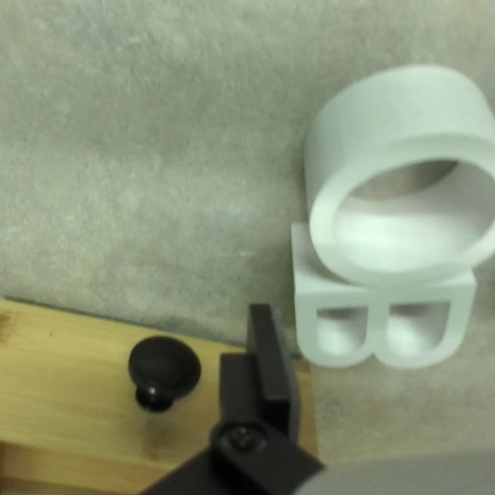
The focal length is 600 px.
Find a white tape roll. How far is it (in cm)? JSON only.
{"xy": [404, 126], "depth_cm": 17.6}
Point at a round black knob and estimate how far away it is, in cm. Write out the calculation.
Location: (163, 361)
Opposite edges: (139, 341), (180, 397)
Span in pixels = √((180 - 139)² + (397 - 341)²) = 69 px
Physical span ≈ 3.0 cm
Distance from the camera = focal length × physical span / span in pixels = 600 × 3.0 / 69 = 26.1 cm
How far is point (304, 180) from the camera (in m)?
0.23
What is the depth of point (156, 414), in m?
0.26
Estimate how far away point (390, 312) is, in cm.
24.7
